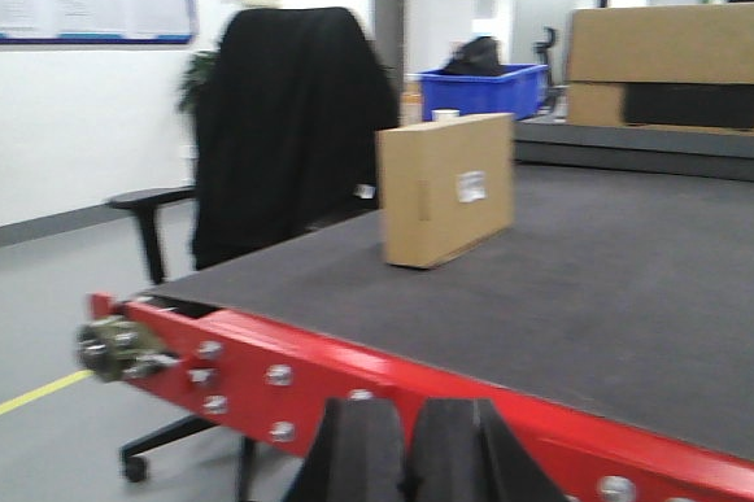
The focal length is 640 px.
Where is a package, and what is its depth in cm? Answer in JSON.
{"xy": [448, 188], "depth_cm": 71.7}
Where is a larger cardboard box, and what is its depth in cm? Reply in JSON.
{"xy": [692, 65], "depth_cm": 128.7}
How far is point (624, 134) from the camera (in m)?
1.242
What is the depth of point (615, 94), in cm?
136.7
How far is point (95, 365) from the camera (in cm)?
56.8
